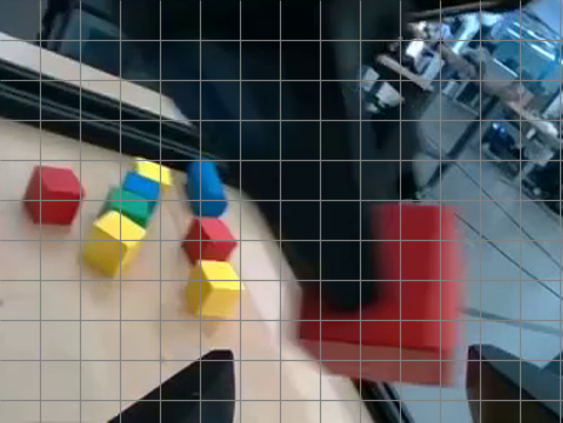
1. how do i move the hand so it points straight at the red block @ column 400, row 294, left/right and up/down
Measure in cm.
Right 1.0 centimetres, up 1.4 centimetres
